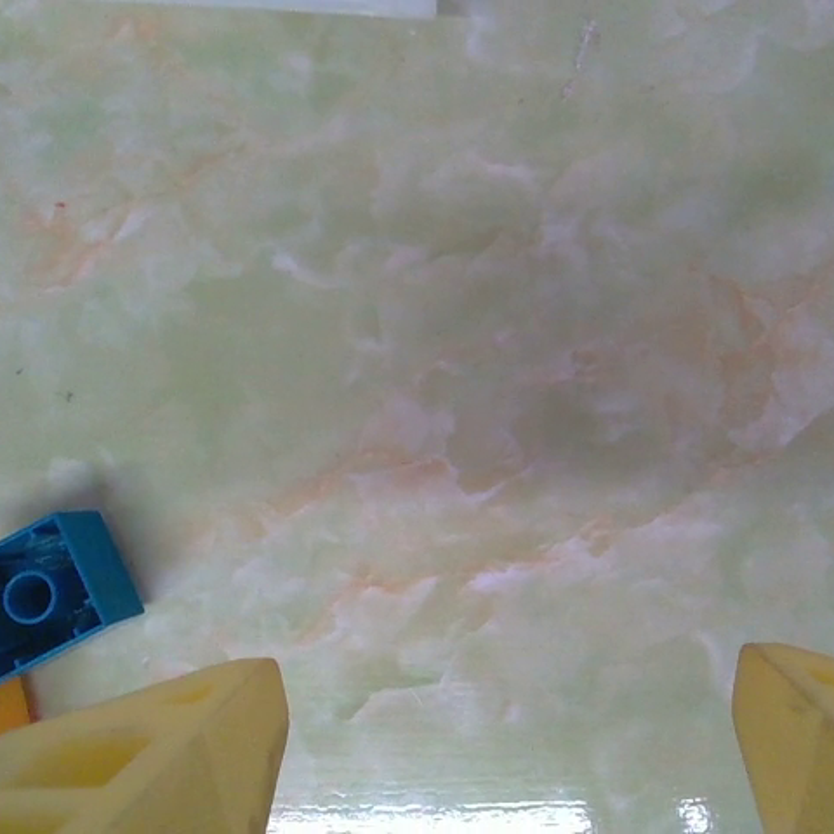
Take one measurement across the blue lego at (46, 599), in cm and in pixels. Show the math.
Physical size ≈ 3.2 cm
Opposite edges: (13, 533), (69, 646)
Size in the image = √((69 - 13)² + (646 - 533)²) = 126 px
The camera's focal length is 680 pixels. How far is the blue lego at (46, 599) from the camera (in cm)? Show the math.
Depth = focal length · physical size / size in the image = 680 · 3.2 / 126 = 17.3 cm
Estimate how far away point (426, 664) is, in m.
0.188
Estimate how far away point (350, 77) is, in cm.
20.6
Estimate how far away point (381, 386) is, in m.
0.196
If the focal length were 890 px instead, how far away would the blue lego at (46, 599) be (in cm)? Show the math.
Depth = focal length · physical size / size in the image = 890 · 3.2 / 126 = 22.6 cm
